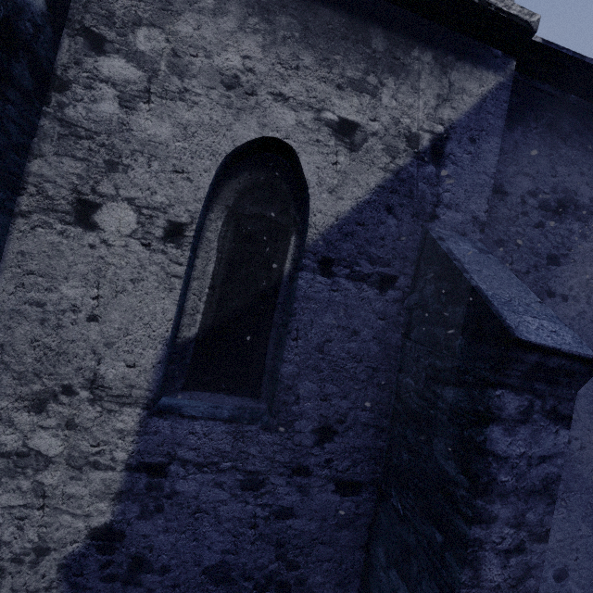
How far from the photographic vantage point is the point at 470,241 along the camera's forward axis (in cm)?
311

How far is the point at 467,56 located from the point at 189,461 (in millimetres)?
5028

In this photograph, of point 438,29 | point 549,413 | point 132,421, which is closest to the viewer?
point 549,413

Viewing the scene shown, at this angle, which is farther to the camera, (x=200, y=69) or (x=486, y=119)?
(x=486, y=119)

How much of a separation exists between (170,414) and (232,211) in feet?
6.71

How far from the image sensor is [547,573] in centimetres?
382

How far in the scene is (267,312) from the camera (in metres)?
3.17

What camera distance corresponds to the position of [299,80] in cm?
289

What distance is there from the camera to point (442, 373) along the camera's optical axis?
7.87ft

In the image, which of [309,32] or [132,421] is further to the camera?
[309,32]

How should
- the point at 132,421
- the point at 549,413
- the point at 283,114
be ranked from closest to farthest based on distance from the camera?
the point at 549,413, the point at 132,421, the point at 283,114

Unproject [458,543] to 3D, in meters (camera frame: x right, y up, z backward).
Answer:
(1.07, -1.64, -1.96)

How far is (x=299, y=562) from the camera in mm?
2848

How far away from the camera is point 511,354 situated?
1.84 metres

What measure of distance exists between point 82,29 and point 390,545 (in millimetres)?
5234

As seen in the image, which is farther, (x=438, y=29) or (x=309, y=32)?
(x=438, y=29)

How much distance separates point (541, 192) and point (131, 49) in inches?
191

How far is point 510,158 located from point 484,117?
0.83 metres

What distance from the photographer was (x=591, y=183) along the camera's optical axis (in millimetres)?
3965

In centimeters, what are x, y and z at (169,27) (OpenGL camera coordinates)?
(-115, 243, -268)

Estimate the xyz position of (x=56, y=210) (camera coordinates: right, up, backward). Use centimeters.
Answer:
(-202, 72, -250)

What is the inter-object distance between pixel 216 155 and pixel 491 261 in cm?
276

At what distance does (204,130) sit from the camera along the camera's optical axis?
8.95ft
